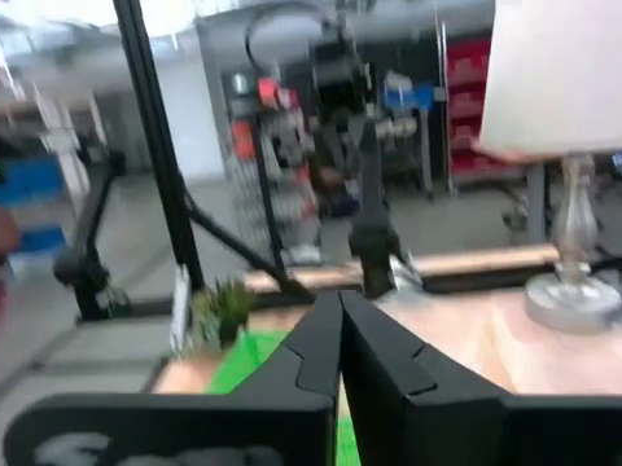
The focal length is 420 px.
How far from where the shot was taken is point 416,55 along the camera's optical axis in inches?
163.15

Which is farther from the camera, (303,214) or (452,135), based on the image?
(452,135)

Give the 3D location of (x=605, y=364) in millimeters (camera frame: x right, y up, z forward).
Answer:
(370, -165, 537)

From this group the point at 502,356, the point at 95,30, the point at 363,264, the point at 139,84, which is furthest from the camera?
the point at 95,30

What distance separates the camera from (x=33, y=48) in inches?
145.00

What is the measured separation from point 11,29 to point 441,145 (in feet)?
13.53

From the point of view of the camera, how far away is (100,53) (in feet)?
12.63

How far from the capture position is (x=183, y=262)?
0.80 metres

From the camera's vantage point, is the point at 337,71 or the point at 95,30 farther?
the point at 95,30

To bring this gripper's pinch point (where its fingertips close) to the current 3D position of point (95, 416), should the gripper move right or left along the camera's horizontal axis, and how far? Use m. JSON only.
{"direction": "left", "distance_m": 0.025}

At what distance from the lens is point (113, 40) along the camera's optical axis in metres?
3.85

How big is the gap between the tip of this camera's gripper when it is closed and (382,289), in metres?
0.70

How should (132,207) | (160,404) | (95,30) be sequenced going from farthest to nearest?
(132,207)
(95,30)
(160,404)

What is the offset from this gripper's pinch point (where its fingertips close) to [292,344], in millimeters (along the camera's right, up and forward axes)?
(-10, 0, -36)

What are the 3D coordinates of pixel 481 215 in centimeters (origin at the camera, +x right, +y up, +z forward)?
(147.8, 15.2, 371.1)

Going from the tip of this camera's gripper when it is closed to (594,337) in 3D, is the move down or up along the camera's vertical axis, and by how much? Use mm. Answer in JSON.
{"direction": "down", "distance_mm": 126}

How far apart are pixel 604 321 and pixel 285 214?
2513 mm

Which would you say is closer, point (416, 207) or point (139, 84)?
point (139, 84)

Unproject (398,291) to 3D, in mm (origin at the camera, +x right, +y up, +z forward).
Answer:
(164, -111, 797)

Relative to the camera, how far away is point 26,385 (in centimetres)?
219.0

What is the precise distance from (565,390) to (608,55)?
0.39m

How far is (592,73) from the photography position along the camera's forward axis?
49.0 centimetres

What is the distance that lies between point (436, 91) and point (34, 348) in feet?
13.12

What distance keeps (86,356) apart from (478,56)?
415.2 centimetres

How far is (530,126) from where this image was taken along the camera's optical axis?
52.6cm

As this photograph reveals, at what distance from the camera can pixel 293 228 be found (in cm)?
305.0

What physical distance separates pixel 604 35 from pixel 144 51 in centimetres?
63.3
